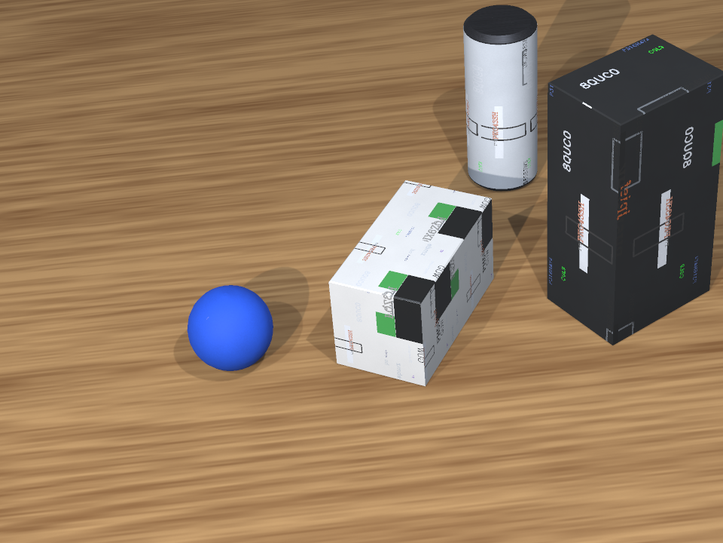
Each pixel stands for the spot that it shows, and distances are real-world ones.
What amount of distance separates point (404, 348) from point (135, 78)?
1.537ft

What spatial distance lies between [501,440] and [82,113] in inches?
20.72

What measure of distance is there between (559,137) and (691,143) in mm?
83

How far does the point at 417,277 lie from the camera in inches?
40.66

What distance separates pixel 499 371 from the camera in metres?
1.06

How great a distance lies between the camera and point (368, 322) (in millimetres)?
1042

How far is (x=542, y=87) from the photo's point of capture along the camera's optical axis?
1.34 meters

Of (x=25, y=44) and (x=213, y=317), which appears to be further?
(x=25, y=44)

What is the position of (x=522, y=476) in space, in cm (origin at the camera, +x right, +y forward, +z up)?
(9.8, 98.5, -12.5)

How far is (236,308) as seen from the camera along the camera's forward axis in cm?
104.7

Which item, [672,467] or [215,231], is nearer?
[672,467]

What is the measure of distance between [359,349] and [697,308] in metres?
0.23

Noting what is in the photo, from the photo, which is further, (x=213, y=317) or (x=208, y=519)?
(x=213, y=317)

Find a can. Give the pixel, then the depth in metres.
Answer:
[501,96], 1.168 metres

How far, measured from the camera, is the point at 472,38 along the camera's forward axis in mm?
1150

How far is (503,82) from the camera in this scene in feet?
3.81

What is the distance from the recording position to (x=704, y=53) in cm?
136.3

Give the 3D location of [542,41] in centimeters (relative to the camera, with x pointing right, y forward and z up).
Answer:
(15.6, 139.7, 19.9)
